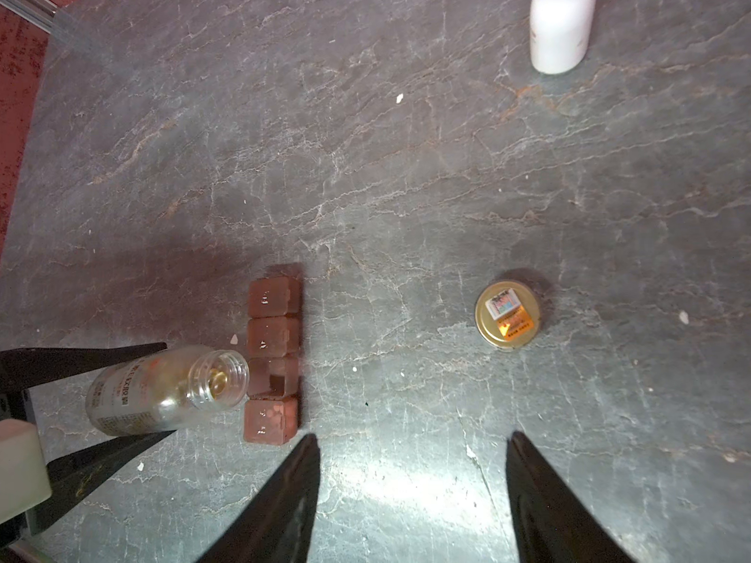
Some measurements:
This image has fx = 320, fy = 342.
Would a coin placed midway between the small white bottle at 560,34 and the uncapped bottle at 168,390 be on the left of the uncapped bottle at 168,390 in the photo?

no

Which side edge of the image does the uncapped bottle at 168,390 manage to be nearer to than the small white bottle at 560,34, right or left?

left

